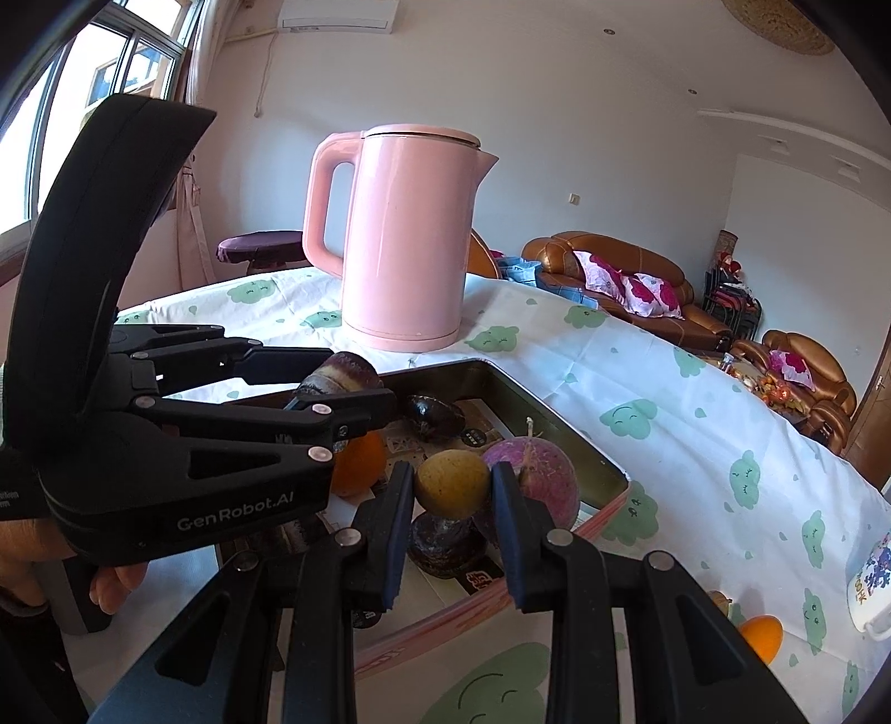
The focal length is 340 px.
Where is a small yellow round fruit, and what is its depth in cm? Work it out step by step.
Position in the image: (453, 483)
Edge pixels: (450, 518), (454, 450)
Size in the image = sqrt((454 - 450)**2 + (518 - 450)**2) = 68 px
Physical size ~ 2.4 cm
Depth = focal length * physical size / size in the image = 340 * 2.4 / 68 = 12.0 cm
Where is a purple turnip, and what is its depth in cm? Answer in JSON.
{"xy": [535, 479], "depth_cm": 12.2}
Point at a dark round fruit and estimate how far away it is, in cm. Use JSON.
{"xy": [446, 543], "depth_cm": 14.3}
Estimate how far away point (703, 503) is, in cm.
20.6
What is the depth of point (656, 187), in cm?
251.7
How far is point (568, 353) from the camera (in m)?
0.353
